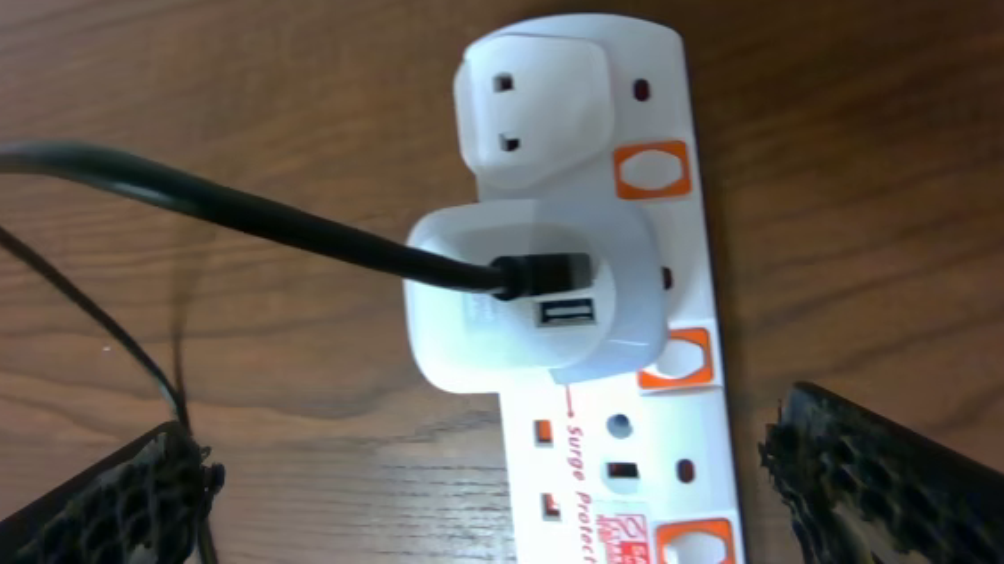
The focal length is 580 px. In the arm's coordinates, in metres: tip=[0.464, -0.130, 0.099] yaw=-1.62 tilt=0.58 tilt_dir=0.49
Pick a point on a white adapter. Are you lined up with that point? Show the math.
White adapter: pixel (572, 89)
Spot straight below the gripper: (533, 393)
Error right in the picture ≈ 0.008 m
Error up in the picture ≈ 0.082 m
Picture right, in the arm's axes = (cos(yaw), sin(yaw)) = (cos(-1.62), sin(-1.62)) = (-0.049, -0.999)
Picture up, in the arm's axes = (-sin(yaw), cos(yaw)) = (0.999, -0.049)
Move = error right × picture right + error up × picture up = 0.008 × (-0.049, -0.999) + 0.082 × (0.999, -0.049) = (0.082, -0.012) m
New position = tip + move = (0.464, -0.130) + (0.082, -0.012) = (0.546, -0.142) m
Length of the move = √(0.082² + (-0.012)²) = 0.083 m
Lined up (within 0.02 m)? 0.083 ≥ 0.02, so no
